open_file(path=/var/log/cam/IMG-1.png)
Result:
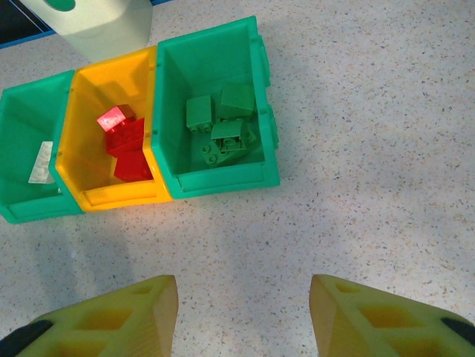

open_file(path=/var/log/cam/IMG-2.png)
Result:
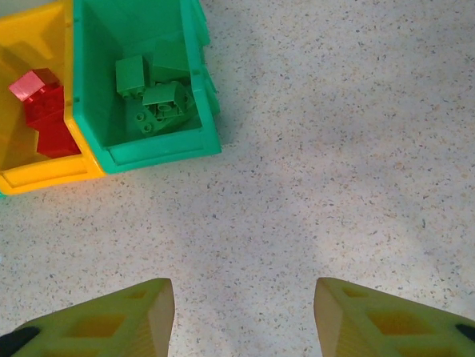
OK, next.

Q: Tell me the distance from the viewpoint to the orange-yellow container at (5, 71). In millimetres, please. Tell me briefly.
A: The depth of the orange-yellow container at (5, 71) is 358 mm.
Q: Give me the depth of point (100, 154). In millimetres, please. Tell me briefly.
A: The image puts point (100, 154) at a depth of 293 mm.
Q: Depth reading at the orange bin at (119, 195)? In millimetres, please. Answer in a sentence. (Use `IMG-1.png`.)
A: Relative to the camera, the orange bin at (119, 195) sits at a depth of 331 mm.
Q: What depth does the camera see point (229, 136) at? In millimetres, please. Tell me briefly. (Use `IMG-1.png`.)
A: Point (229, 136) has a depth from the camera of 298 mm.
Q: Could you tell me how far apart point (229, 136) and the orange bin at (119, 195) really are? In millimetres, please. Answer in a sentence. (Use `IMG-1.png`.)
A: The 3D distance between point (229, 136) and the orange bin at (119, 195) comes to 145 mm.
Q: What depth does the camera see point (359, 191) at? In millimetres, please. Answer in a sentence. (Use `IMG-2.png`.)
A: Seen from the camera, point (359, 191) lies at a depth of 292 mm.
